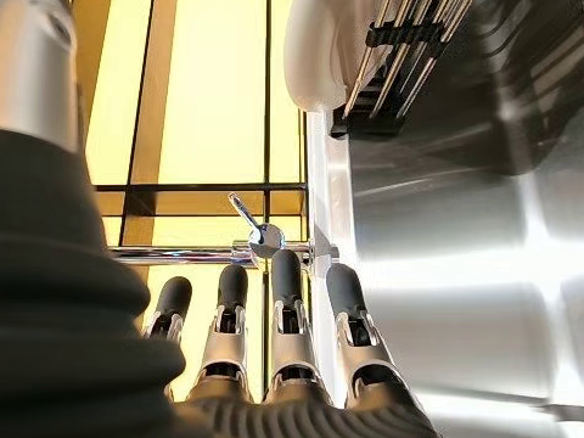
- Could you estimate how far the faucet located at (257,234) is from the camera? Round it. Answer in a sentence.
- The distance from the camera to the faucet located at (257,234) is 42 cm.
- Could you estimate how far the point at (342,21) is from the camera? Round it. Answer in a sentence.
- The distance from the camera to the point at (342,21) is 30 cm.
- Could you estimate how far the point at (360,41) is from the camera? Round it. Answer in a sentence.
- The distance from the camera to the point at (360,41) is 33 cm.
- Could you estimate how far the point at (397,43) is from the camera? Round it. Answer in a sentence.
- The distance from the camera to the point at (397,43) is 33 cm.
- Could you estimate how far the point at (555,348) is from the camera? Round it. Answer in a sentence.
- The distance from the camera to the point at (555,348) is 35 cm.
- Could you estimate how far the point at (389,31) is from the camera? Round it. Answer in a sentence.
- The distance from the camera to the point at (389,31) is 32 cm.
